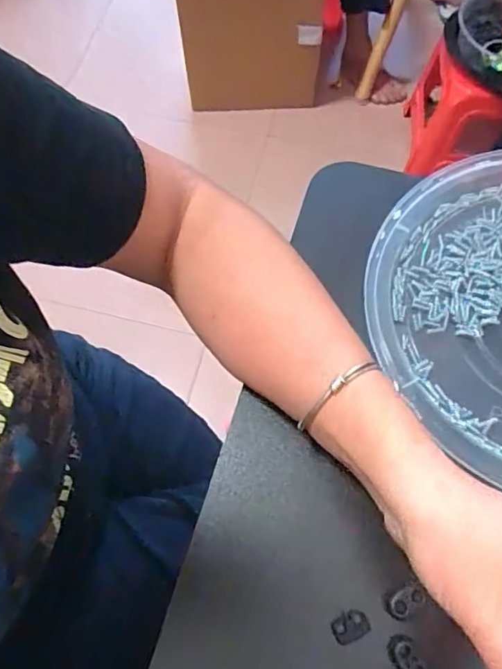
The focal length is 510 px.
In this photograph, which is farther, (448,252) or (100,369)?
(100,369)

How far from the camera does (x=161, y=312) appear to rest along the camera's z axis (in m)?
1.185

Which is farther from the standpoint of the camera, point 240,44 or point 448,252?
point 240,44

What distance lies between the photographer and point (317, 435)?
26.8 cm

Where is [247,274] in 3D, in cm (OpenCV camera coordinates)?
(-0.2, -3.5, 29.7)

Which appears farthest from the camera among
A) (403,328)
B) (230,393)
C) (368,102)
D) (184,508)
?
(368,102)

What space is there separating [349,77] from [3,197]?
1.462 metres

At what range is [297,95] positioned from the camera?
59.84 inches

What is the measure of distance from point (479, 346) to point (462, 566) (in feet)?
0.514

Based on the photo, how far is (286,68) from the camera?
4.783ft

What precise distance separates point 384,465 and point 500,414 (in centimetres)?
11.4

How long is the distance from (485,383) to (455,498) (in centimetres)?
11.5

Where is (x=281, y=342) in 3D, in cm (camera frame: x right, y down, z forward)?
(1.6, 0.4, 27.7)

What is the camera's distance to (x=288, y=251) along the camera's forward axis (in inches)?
12.01

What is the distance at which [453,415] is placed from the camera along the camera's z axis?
0.987 feet

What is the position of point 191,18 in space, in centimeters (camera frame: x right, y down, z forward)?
(-16.5, -87.8, 142.4)

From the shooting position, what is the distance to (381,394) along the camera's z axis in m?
0.252

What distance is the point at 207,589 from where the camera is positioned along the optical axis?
1.127 feet

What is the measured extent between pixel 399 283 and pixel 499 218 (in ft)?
0.287

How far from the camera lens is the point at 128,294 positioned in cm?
118.7

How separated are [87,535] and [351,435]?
29.8 centimetres

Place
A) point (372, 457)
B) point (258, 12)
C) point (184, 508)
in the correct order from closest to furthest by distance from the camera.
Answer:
point (372, 457)
point (184, 508)
point (258, 12)
